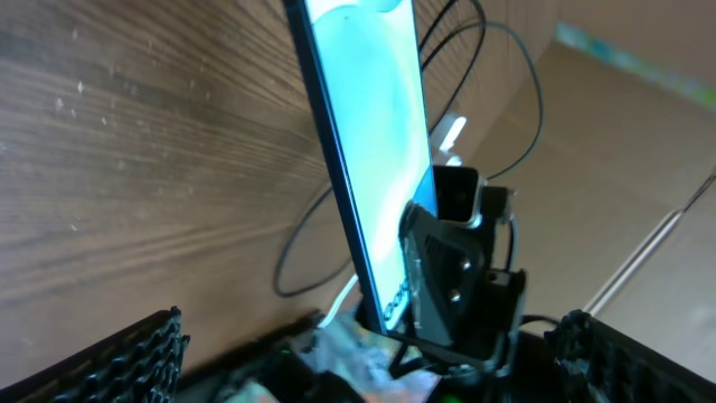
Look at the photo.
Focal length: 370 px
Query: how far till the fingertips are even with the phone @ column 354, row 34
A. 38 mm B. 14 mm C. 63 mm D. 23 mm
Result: C.
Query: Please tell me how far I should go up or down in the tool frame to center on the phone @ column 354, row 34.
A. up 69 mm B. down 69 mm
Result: A.
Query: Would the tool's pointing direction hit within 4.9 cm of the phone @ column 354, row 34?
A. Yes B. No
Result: B.
